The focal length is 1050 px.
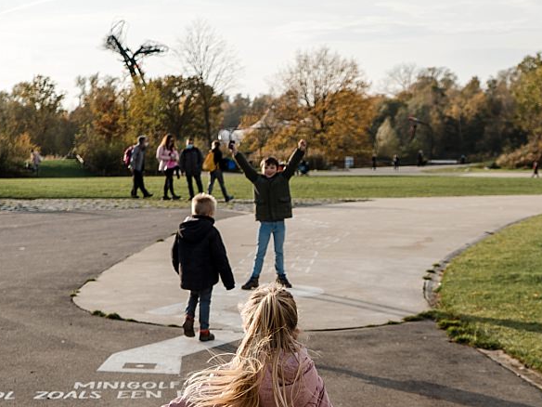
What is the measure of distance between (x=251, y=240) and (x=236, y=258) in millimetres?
2674

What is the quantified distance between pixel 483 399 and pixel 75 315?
235 inches

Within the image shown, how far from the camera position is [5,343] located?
11.9m

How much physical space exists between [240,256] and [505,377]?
9525mm

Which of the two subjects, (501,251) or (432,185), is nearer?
(501,251)

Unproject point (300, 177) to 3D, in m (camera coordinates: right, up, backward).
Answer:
(1.75, 1.48, -62.32)

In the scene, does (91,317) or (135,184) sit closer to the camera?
(91,317)

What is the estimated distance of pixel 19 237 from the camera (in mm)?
22553

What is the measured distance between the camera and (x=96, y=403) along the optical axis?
30.9ft

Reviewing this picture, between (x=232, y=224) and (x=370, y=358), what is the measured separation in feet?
47.2

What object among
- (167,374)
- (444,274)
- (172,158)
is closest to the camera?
(167,374)

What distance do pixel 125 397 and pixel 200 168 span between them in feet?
73.5

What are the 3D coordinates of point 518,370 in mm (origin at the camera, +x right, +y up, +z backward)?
(2640, -1774, -10928)

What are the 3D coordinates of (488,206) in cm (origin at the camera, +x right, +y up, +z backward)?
(704, -8, -3361)

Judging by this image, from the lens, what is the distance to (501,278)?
17063 mm

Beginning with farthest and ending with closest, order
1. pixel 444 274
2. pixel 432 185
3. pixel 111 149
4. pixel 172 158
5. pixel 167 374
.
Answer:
pixel 111 149 → pixel 432 185 → pixel 172 158 → pixel 444 274 → pixel 167 374

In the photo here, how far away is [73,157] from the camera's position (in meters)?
78.2

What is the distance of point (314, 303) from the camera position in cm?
1462

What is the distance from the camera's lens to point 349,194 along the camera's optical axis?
40.3m

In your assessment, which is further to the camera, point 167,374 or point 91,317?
point 91,317

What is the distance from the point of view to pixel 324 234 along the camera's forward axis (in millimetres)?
23434

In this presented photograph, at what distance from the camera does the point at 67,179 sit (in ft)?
176

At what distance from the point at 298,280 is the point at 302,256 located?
120 inches
